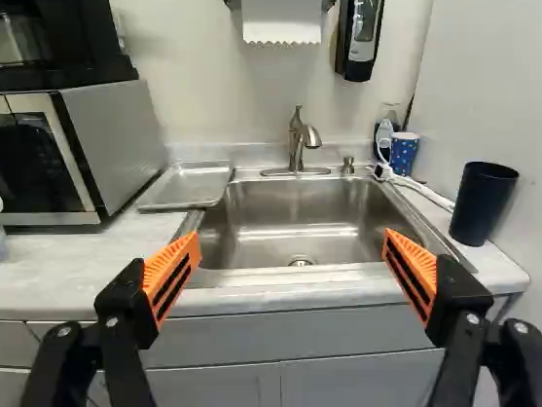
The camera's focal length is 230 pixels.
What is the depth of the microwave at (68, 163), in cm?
50.6
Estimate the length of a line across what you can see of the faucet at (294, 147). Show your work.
Actual size ≈ 20.5 cm
Endpoints: (294, 113), (295, 172)
Size in the image = √((295 - 294)² + (172 - 113)²) = 59 px
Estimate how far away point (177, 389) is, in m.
0.513
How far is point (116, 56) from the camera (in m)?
0.637
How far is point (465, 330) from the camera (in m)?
0.098
